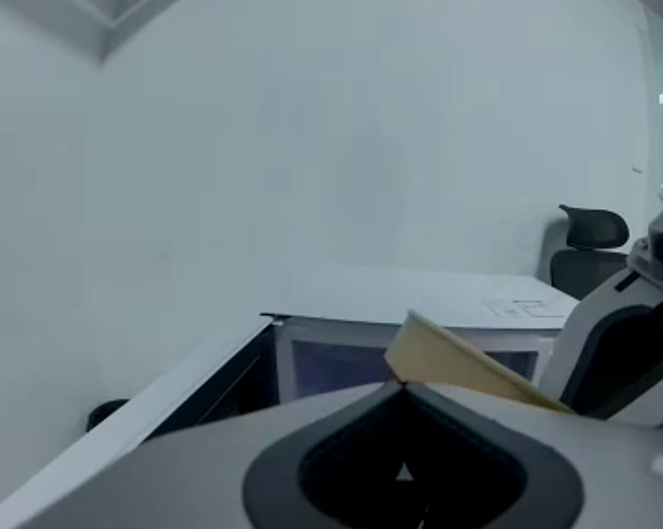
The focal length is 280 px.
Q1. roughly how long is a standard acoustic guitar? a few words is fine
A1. about one metre

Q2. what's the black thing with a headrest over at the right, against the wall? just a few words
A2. an office chair

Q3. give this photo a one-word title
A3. office

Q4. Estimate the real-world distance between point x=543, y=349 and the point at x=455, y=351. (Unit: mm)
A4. 193 mm

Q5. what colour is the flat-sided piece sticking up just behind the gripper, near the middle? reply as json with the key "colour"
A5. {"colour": "tan"}

